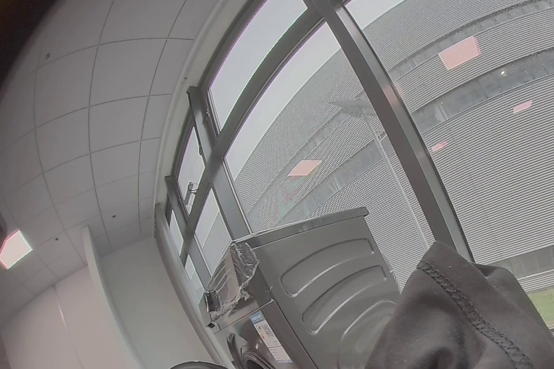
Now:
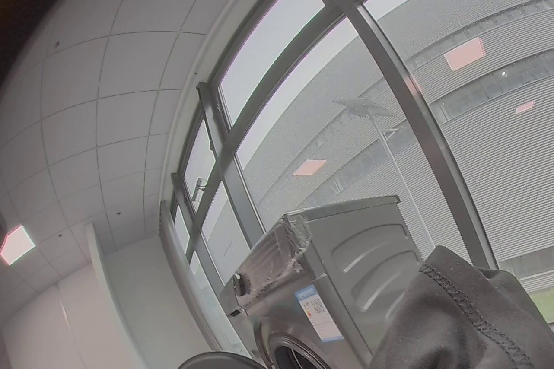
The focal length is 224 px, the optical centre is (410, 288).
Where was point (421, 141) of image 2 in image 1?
[397, 147]
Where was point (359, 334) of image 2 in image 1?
[308, 357]
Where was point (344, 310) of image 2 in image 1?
[292, 334]
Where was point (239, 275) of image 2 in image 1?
[207, 293]
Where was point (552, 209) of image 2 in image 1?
[535, 217]
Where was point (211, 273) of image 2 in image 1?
[205, 277]
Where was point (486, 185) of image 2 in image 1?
[466, 192]
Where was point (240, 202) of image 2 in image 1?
[229, 208]
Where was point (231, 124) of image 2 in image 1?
[219, 128]
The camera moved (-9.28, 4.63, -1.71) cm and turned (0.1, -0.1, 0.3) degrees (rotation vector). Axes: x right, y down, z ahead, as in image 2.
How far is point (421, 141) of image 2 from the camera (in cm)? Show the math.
Match in image 1: (397, 147)
Lens distortion: too large to triangulate
Depth: about 76.5 cm
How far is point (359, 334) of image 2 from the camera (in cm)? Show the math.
Match in image 1: (308, 357)
Lens distortion: too large to triangulate
Depth: about 40.4 cm
